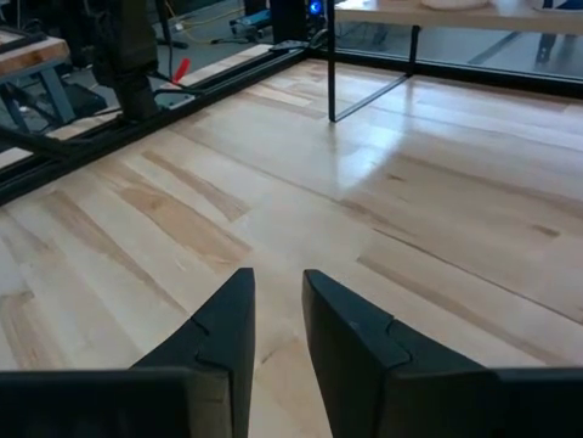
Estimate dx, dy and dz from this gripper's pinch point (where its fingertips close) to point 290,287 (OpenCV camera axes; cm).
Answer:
(-0.1, 3.9, 22.0)

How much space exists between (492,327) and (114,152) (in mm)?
515

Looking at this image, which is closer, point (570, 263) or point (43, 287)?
point (570, 263)

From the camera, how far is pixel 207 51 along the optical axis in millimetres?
3750

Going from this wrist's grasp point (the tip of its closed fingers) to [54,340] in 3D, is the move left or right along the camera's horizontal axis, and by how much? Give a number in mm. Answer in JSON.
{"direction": "left", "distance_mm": 194}

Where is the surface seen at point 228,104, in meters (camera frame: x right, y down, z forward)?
(-0.106, -0.193, 0.655)

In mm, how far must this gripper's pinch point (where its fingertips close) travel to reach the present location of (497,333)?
230

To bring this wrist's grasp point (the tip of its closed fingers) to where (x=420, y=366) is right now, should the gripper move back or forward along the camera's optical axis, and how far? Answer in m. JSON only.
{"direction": "back", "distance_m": 0.047}

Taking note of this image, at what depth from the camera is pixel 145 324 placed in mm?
312

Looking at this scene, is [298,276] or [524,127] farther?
[524,127]

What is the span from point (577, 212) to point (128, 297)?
404 mm

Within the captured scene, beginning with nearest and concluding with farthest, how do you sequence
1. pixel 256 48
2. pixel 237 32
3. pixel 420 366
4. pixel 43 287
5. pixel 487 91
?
1. pixel 420 366
2. pixel 43 287
3. pixel 487 91
4. pixel 256 48
5. pixel 237 32

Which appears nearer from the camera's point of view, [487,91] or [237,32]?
[487,91]

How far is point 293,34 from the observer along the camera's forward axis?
339.2cm

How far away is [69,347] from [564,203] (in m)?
0.447

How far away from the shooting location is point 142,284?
0.347 metres

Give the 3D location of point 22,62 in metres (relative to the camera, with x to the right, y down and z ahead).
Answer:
(-0.924, -0.537, 1.256)

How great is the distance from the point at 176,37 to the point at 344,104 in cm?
439.0

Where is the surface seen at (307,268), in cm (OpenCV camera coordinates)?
(1.3, 4.2, 34.6)

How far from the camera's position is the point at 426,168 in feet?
1.478

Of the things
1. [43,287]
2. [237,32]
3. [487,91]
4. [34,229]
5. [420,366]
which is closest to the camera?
[420,366]

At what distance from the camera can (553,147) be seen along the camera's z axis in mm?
458

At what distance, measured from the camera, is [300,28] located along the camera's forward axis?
10.928 feet

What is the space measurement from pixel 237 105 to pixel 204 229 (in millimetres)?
315

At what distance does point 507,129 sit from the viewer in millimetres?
499

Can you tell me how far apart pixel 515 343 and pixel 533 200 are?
172 mm

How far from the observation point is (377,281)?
32.8 cm
